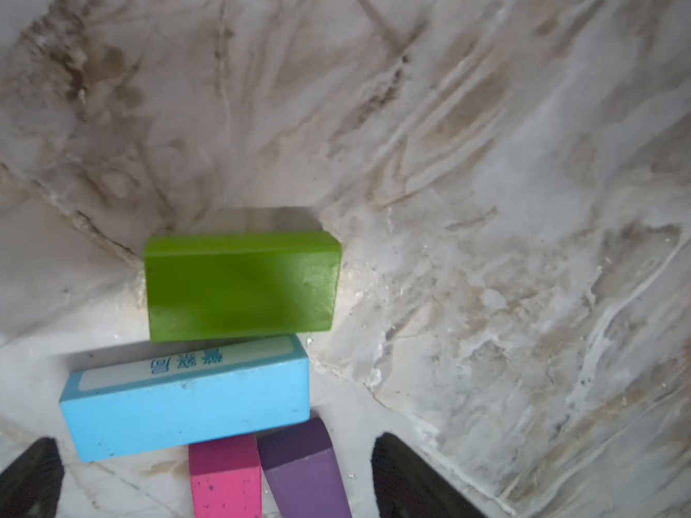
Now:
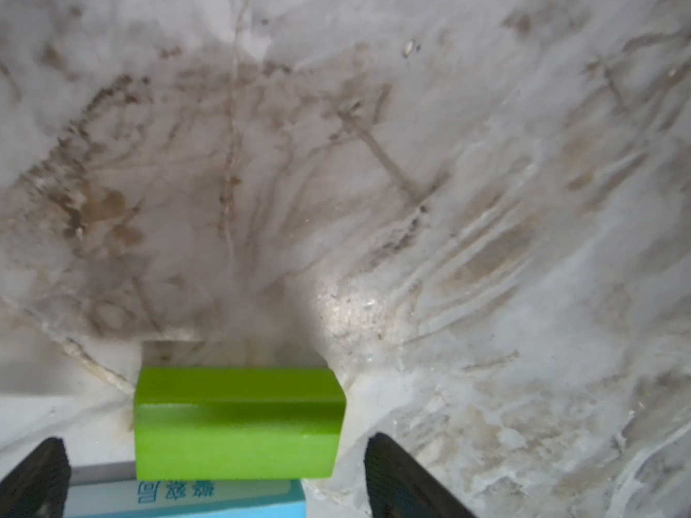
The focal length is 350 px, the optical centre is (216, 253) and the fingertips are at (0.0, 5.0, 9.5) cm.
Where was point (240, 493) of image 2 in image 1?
[247, 357]
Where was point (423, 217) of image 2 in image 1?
[405, 68]
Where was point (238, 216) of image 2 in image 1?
[232, 72]
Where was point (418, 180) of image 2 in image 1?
[399, 28]
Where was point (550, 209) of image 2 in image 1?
[521, 56]
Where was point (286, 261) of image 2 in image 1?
[280, 119]
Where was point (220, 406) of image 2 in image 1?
[226, 259]
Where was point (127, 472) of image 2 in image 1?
[140, 352]
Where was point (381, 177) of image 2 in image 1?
[365, 26]
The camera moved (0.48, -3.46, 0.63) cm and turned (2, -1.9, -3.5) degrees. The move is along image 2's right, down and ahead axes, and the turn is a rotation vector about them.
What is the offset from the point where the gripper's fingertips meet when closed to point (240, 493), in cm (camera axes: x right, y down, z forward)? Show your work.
Same point in image 1: (247, 357)
Lens distortion: small
Without the rotation = (247, 357) rotated by (-2, 1.9, 3.5) degrees = (252, 373)
Parallax in y = 373 - 493 = -120 px
Pixels from centre = 373 - 253 = 120 px
Depth = (focal length × move down - pixels from centre × move ahead) / parallax = (350 × (-3.46) - 120 × 0.63) / (-120) = (-1211 - 75.6) / (-120) = -1286.6 / (-120) = 10.7 cm
Right of the camera ≈ 0.8 cm
Down from the camera ≈ 6.8 cm
Offset = (right, down, depth) - fingertips = (0.8, 6.8, 10.7) - (0.0, 5.0, 9.5) = (0.8, 1.8, 1.2) cm
Would closing now pinch that exact spot? no
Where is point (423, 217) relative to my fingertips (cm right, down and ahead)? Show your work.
Same point in image 1: (405, 68)
Lens distortion: small, but non-square pixels can throw off triangulation
Estimated depth ≈ 9.7 cm
Right of the camera = (x - centre x) × depth / focal length = (423 - 216) × 9.7 / 350 = 5.7 cm
Down from the camera = (y - centre y) × depth / focal length = (217 - 253) × 9.7 / 350 = -1.0 cm
Offset = (right, down, depth) - fingertips = (5.7, -1.0, 9.7) - (0.0, 5.0, 9.5) = (5.7, -6.0, 0.2) cm
Would closing now pinch that exact spot? no
